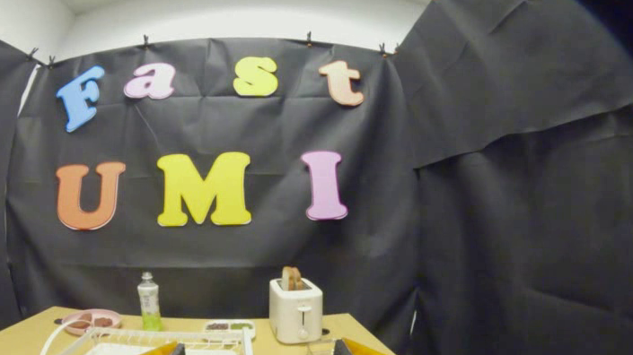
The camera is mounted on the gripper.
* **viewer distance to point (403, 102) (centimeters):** 128.7
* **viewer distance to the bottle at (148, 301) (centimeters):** 63.3
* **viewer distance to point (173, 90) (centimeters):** 105.0
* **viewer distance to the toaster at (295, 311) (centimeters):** 65.5
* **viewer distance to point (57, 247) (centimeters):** 73.8
